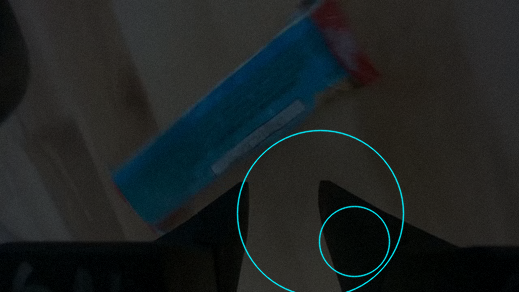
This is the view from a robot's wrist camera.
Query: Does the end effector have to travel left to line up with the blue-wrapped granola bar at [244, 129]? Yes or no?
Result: yes
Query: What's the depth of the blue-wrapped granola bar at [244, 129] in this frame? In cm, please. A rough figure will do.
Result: It's roughly 10 cm from the lens.
